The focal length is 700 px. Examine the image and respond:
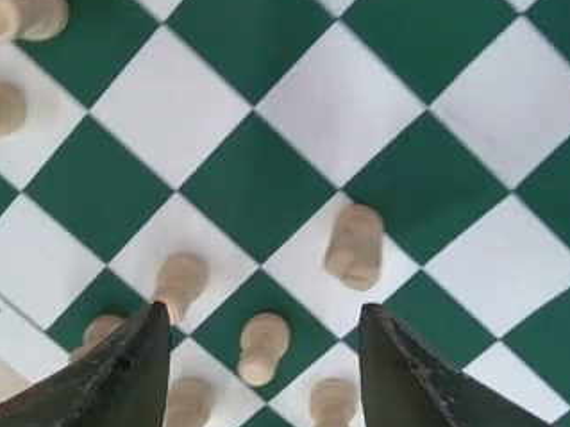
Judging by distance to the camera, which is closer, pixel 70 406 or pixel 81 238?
pixel 70 406

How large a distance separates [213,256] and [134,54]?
0.069 metres

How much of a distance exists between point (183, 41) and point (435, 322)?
0.121m

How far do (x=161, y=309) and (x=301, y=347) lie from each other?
0.109 metres

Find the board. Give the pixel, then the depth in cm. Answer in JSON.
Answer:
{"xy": [497, 93], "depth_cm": 20.8}

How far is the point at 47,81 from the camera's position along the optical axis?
0.219 m

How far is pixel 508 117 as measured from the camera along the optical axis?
0.209 meters

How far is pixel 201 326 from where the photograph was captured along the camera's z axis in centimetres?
24.1

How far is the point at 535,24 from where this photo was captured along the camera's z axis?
201 millimetres

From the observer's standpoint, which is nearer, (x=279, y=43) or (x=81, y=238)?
(x=279, y=43)

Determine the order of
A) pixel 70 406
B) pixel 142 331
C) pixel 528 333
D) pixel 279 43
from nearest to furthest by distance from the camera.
pixel 70 406 → pixel 142 331 → pixel 279 43 → pixel 528 333

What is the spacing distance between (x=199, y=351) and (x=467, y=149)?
0.371ft

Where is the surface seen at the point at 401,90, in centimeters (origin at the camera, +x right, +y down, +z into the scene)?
(3.5, -3.7, 21.0)

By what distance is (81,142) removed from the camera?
224 millimetres

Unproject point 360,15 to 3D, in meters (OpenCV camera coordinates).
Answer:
(0.022, -0.058, 0.204)

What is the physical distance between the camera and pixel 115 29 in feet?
0.697

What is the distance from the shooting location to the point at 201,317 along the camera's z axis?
0.787 ft

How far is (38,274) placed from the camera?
0.789 feet
